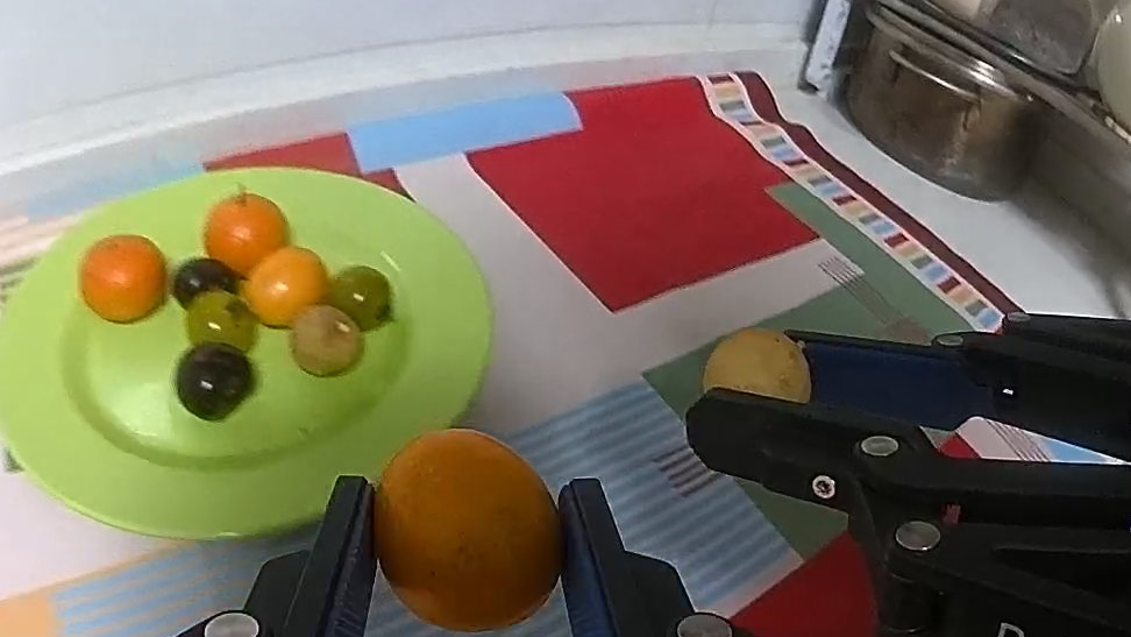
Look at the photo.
A grasp on the orange seen at (467, 529) requires a jaw opening of about 3.0cm.
Of the orange seen at (467, 529) and the green plate seen at (441, 273), the shallower in depth is the orange.
